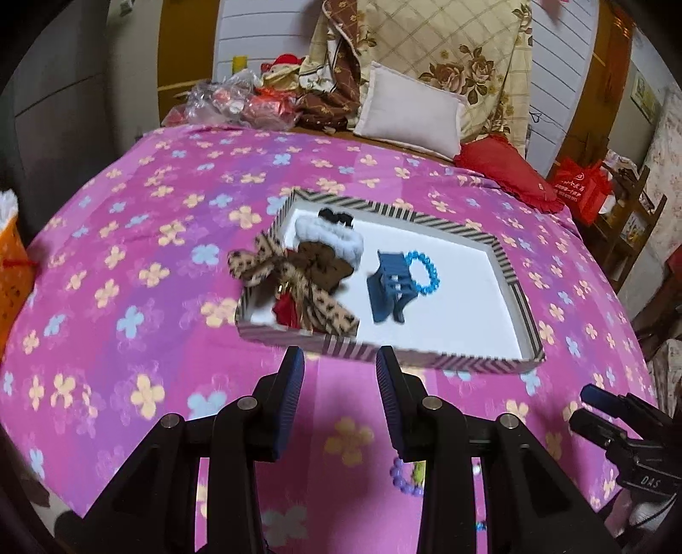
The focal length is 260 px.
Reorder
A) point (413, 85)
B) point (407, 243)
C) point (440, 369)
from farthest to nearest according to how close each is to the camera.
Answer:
point (413, 85) > point (407, 243) > point (440, 369)

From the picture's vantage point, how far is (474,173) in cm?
65.1

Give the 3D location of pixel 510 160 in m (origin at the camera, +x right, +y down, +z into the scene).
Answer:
(0.592, -0.442, 0.698)

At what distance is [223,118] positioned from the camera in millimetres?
666

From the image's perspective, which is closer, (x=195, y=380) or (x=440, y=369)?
(x=195, y=380)

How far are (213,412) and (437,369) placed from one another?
21.3 cm

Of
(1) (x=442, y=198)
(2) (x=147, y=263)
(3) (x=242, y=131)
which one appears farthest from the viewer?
(3) (x=242, y=131)

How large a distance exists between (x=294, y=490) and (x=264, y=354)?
0.405 ft

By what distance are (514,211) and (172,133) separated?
971 millimetres

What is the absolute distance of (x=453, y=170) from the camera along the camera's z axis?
2.006ft

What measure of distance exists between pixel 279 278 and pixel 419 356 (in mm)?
146

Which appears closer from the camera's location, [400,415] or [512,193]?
[400,415]

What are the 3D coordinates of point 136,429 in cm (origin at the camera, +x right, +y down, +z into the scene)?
(-17.8, 12.5, 15.0)

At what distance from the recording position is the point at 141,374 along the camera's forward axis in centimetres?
18.4

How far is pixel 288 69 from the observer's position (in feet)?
2.403

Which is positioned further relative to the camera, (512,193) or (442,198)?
(512,193)

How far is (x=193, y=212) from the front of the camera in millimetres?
347

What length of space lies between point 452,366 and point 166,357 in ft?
0.910

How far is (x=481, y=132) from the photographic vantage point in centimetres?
85.6

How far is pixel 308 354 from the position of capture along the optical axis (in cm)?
23.6

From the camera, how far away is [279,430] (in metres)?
0.070

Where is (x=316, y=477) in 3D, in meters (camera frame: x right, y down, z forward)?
(-0.020, 0.148, 0.164)

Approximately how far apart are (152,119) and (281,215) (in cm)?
140.0
